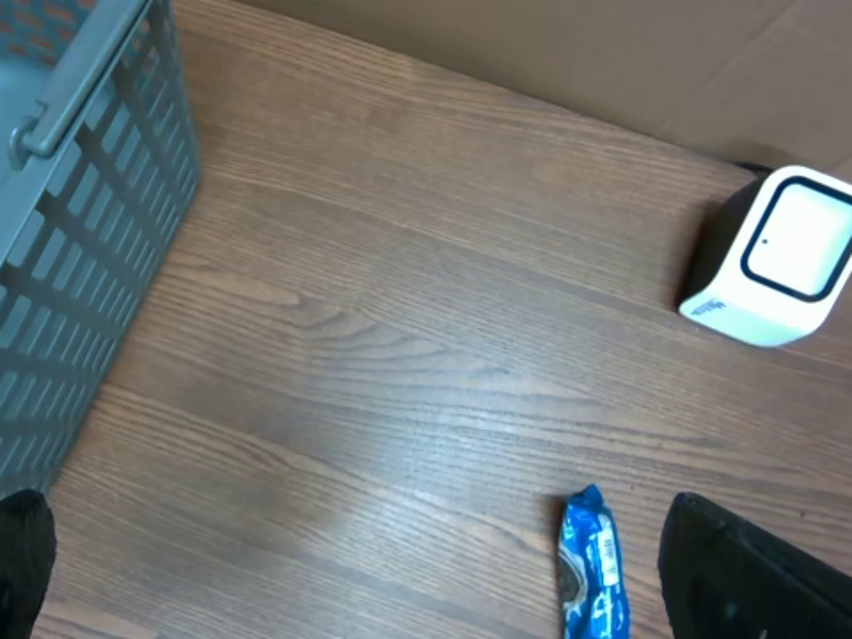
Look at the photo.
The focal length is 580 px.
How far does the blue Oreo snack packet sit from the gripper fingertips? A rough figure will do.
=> about 413 millimetres
